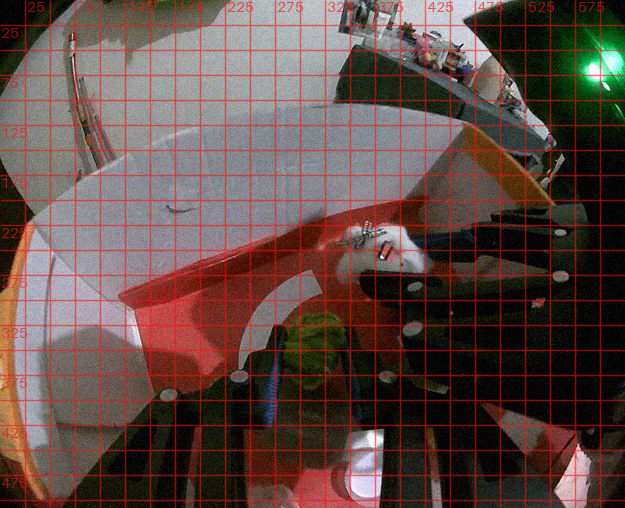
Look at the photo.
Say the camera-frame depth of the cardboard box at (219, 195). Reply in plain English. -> Measured from the camera, the cardboard box at (219, 195) is 4.4in away.
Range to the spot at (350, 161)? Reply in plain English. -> From where the picture was taken, the spot at (350, 161) is about 5.1in away.
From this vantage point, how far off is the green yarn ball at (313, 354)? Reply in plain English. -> The range from the camera to the green yarn ball at (313, 354) is 4.0in.
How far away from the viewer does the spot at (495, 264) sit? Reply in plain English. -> From the viewpoint of this photo, the spot at (495, 264) is 5.9in away.
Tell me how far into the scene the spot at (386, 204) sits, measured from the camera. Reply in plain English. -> The depth of the spot at (386, 204) is 7.0in.
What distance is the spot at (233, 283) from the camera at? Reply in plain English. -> The spot at (233, 283) lies at roughly 6.3in from the camera.
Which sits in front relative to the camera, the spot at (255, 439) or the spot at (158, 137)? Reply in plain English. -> Depth-wise, of the spot at (255, 439) and the spot at (158, 137), the nearer is the spot at (255, 439).
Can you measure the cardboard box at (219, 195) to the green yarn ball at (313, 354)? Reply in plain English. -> The Euclidean distance from the cardboard box at (219, 195) to the green yarn ball at (313, 354) measures 3.5in.
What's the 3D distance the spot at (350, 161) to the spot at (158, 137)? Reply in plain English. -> Going straight from the spot at (350, 161) to the spot at (158, 137) covers 45.2in.
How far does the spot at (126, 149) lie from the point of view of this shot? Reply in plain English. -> The distance from the camera to the spot at (126, 149) comes out to 29.8in.
